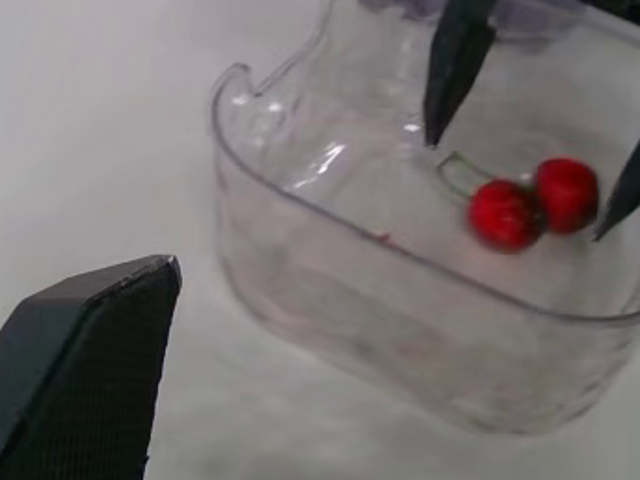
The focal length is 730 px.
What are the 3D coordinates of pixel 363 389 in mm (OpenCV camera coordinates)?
(15, 49, 239)

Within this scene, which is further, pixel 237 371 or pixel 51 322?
pixel 237 371

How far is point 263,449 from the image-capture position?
22.2 centimetres

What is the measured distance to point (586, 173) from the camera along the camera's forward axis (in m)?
0.294

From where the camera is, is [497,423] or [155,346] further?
[497,423]

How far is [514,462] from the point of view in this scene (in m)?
0.228

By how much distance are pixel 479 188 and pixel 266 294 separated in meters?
0.094

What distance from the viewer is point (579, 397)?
243mm

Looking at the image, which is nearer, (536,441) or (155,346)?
(155,346)

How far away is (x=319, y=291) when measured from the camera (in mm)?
258

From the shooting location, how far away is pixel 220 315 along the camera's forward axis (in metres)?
0.250

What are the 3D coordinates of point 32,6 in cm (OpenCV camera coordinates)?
(-14.5, -11.8, 37.4)

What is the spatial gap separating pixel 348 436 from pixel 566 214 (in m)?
0.130

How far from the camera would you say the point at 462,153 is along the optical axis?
328 mm

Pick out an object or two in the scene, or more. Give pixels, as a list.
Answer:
- clear bowl (322, 265)

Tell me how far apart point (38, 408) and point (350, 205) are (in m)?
0.238

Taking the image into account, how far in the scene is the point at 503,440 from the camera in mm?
232

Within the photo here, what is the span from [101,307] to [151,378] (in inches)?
0.67
